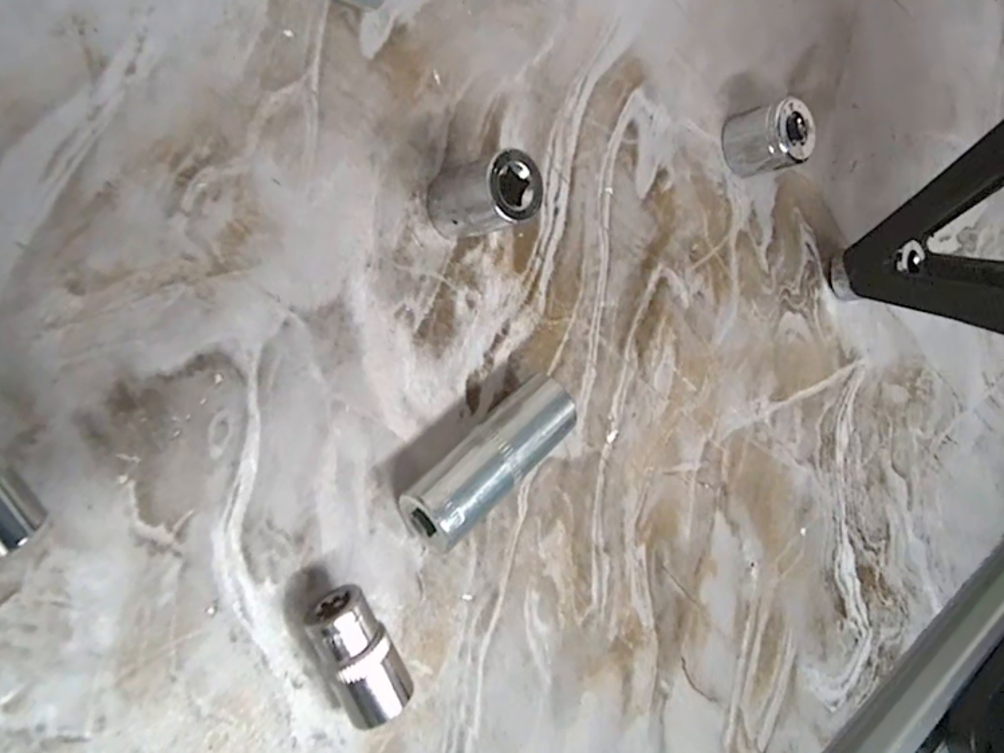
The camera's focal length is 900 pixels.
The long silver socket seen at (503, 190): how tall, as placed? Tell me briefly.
It stands 1.0 in high.
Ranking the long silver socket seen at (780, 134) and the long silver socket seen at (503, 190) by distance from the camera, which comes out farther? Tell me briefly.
The long silver socket seen at (780, 134) is the farther one.
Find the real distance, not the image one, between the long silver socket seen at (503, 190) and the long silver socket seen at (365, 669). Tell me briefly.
Just about 4.1 in.
